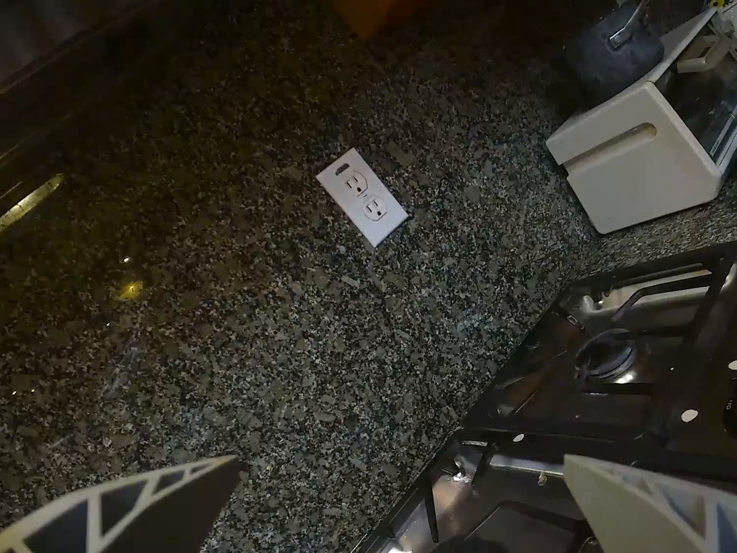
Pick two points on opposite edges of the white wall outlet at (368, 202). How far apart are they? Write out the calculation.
Actual size ≈ 11.1 cm
Edges: (334, 161), (391, 231)
Size in the image = √((391 − 334)² + (231 − 161)²) = 90 px
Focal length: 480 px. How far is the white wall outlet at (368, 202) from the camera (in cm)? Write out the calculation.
Distance = focal length × actual size ÷ size in the image = 480 × 11.1 ÷ 90 = 59.2 cm
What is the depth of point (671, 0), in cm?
95.0
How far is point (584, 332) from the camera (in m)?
0.576
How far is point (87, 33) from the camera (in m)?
0.427
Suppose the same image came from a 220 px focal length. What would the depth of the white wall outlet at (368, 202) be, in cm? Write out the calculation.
Distance = focal length × actual size ÷ size in the image = 220 × 11.1 ÷ 90 = 27.1 cm
